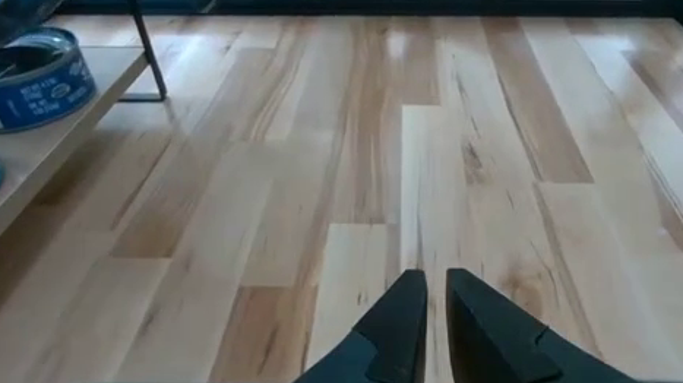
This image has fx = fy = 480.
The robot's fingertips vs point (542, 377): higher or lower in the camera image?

Higher.

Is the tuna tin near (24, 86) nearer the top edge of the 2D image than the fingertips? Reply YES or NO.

YES.

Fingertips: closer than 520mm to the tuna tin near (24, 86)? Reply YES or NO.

YES.

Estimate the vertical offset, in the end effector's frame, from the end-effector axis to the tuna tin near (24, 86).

Up by 30mm.

